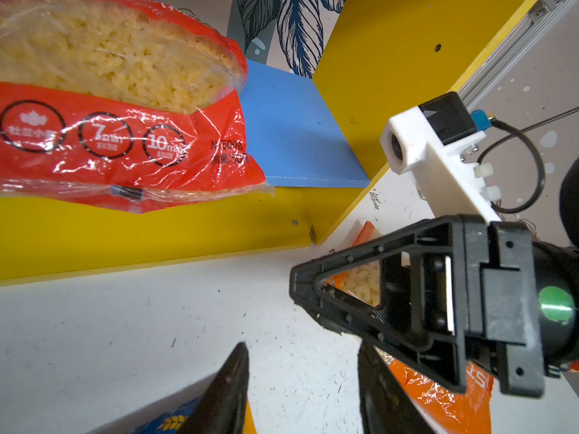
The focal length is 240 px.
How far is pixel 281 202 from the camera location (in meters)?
0.391

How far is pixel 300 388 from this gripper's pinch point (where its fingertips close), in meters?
0.213

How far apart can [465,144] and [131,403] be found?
1.017ft

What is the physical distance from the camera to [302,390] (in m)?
0.267

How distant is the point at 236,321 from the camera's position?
28.1 centimetres

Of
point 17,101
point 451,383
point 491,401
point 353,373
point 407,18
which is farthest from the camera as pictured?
point 491,401

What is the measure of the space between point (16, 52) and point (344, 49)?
0.302 metres

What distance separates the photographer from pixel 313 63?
53.5 centimetres

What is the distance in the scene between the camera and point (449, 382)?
90 mm

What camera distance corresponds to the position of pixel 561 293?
10.9cm

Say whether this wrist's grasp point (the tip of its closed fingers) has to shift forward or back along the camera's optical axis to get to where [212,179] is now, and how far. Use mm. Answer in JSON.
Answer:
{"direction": "forward", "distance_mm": 59}

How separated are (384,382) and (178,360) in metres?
0.232

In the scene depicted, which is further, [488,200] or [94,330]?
[94,330]

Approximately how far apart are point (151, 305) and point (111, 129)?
0.188 m

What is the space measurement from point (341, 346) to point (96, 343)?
257mm

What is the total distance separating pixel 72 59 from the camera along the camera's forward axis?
0.468ft

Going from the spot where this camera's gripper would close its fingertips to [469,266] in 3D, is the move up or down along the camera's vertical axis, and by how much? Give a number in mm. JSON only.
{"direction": "up", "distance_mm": 30}

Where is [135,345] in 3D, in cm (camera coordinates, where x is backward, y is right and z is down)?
(-23.6, -14.2, 11.2)

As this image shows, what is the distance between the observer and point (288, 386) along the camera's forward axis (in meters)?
0.264

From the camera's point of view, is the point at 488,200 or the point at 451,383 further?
the point at 488,200

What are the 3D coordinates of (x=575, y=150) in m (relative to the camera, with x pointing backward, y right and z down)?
(-0.478, 0.603, -0.130)

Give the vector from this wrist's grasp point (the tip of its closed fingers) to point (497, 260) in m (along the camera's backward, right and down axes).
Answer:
(-0.001, 0.081, -0.032)

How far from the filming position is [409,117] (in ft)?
0.482

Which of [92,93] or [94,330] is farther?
[94,330]

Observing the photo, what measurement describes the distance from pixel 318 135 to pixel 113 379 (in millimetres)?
298

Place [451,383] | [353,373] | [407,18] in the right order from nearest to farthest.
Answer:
[451,383]
[407,18]
[353,373]

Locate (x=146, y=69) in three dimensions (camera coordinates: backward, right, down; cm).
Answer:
(-16.1, -9.2, -8.9)
